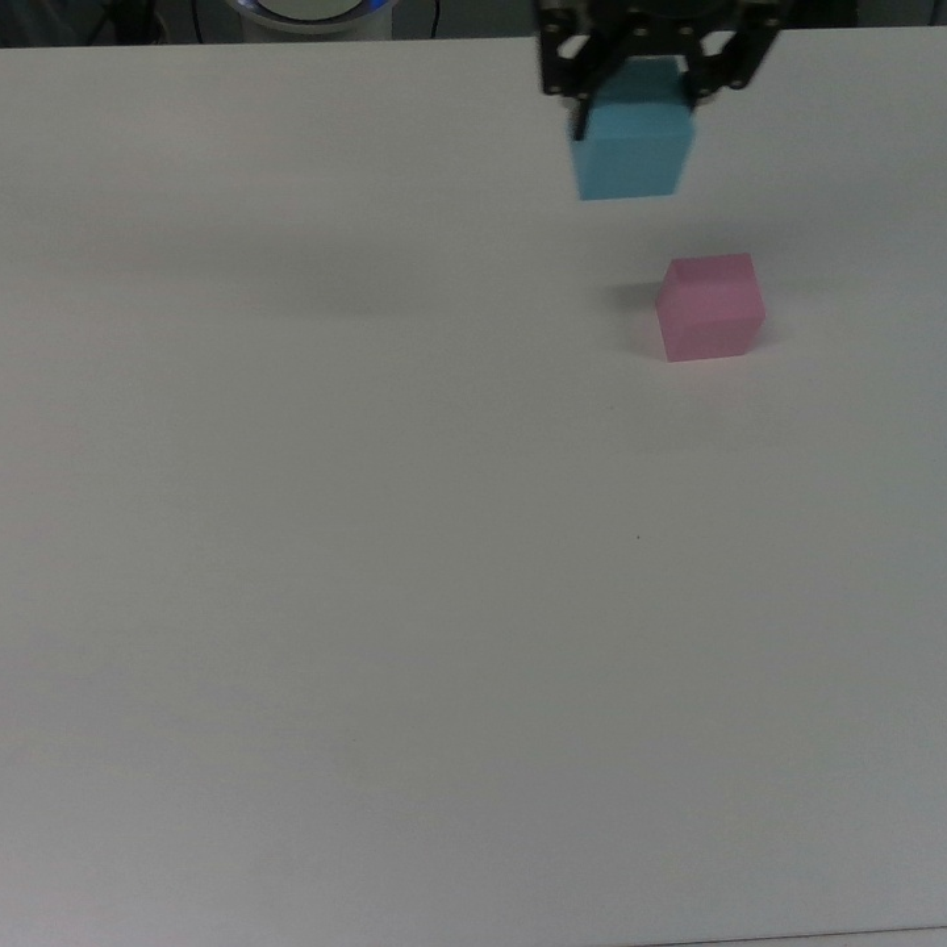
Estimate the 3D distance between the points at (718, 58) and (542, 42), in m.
0.116
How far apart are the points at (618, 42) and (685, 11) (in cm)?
5.1
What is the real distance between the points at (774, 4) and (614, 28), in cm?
8.8
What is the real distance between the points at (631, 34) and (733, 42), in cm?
8.3
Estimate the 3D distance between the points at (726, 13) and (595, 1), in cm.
7.5
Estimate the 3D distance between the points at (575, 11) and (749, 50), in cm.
10.6
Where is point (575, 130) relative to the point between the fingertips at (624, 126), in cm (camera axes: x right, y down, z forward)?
-3.3, 0.7, -1.5
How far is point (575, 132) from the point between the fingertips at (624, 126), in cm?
3.7
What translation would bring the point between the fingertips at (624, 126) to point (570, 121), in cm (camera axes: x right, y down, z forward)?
-3.6, 0.2, -1.7
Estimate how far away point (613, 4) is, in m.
0.637
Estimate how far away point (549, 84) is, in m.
0.687
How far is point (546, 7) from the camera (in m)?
0.644
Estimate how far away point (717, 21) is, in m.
0.652
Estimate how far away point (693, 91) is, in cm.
69.8
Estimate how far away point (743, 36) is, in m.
0.670
